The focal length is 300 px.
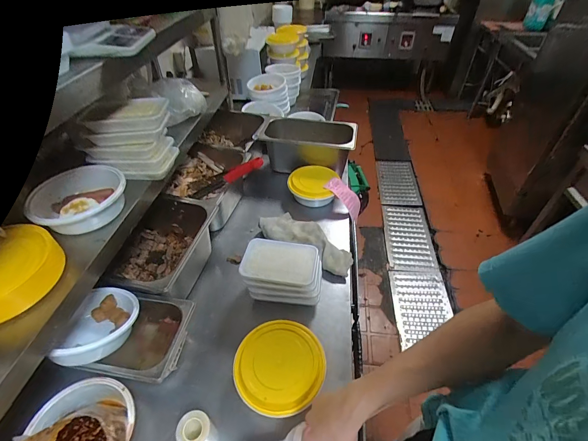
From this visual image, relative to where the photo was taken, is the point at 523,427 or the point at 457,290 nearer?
the point at 523,427

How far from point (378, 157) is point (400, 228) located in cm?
73.0

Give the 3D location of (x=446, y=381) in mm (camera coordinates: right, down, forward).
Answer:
(206, 217, 412)

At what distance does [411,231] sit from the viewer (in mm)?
2085

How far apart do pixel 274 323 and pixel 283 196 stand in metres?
0.496

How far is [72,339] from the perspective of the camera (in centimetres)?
57.6

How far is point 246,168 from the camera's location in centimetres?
79.5

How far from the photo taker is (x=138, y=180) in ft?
2.225

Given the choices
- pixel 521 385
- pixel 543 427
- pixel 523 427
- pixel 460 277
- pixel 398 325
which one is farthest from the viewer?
pixel 460 277

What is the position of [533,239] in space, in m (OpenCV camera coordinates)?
(0.249, 0.020, 0.317)

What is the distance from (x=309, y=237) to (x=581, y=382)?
2.074 ft

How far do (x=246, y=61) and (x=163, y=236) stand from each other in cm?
74.5

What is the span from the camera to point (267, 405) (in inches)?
20.61

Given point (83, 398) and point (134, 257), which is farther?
point (134, 257)

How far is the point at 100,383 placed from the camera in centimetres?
56.7

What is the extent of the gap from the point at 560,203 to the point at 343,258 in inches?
67.21

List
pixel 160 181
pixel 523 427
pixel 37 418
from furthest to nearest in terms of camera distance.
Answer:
pixel 160 181, pixel 37 418, pixel 523 427

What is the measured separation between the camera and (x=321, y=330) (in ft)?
2.314

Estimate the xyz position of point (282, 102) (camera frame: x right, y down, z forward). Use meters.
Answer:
(-0.045, -0.466, 1.205)

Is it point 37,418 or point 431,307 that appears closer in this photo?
point 37,418

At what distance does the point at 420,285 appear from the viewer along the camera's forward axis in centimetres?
176.4

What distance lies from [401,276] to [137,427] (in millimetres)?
1572

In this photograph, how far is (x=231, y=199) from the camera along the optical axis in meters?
0.949
